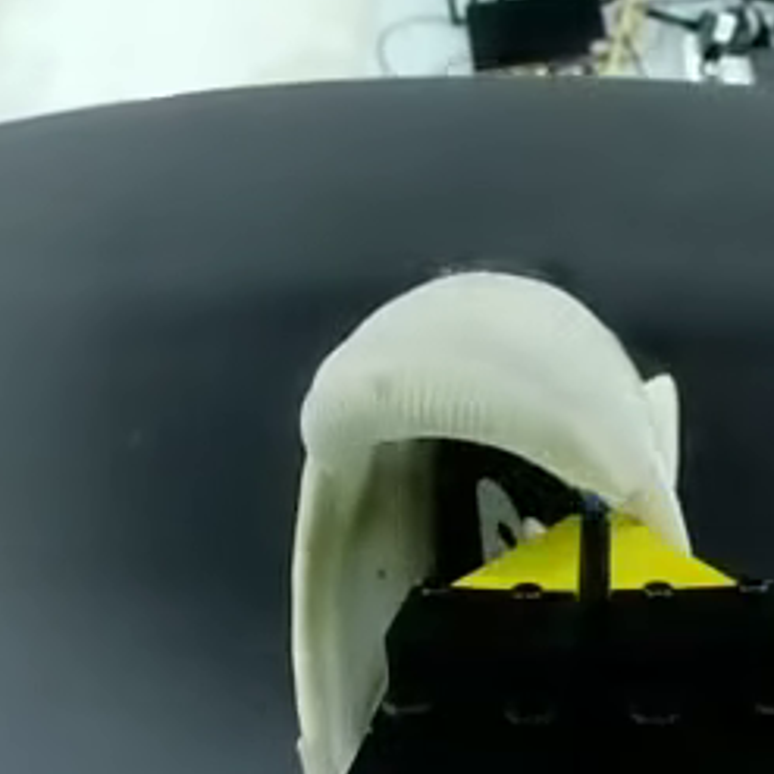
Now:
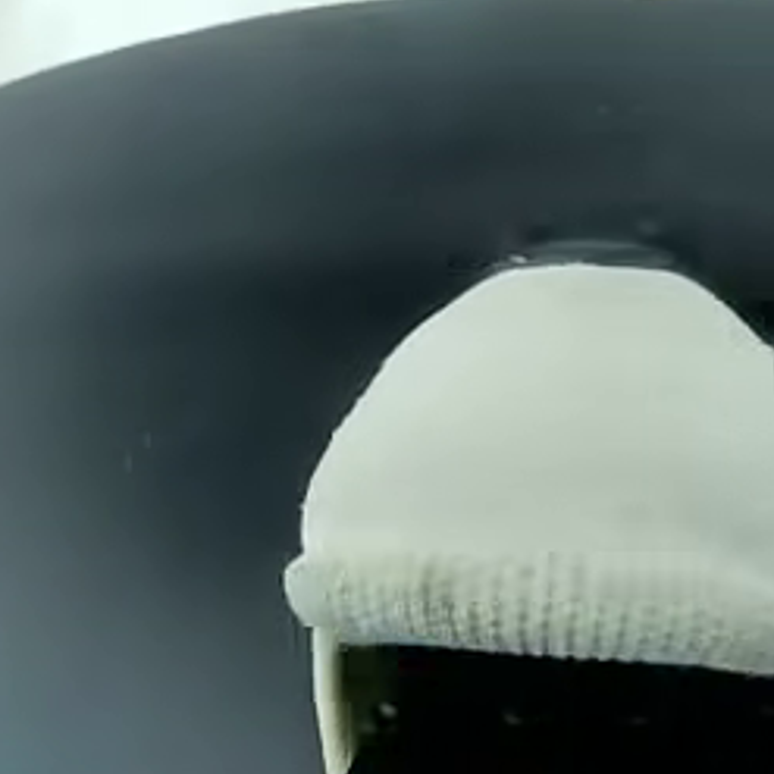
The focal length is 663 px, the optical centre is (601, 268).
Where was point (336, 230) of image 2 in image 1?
[320, 262]
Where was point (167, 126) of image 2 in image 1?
[183, 169]
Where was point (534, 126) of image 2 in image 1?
[478, 189]
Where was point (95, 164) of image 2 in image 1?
[118, 195]
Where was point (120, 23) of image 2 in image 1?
[106, 62]
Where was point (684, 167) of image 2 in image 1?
[594, 224]
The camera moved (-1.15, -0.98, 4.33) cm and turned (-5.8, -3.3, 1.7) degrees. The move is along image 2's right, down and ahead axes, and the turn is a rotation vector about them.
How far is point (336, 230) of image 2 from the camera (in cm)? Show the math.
Same point in image 1: (320, 262)
Lens distortion: too large to triangulate
Depth by eye ~ 15.6 cm
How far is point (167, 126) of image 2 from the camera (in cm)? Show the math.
Same point in image 1: (183, 169)
Lens distortion: too large to triangulate
Depth by eye ~ 15.9 cm
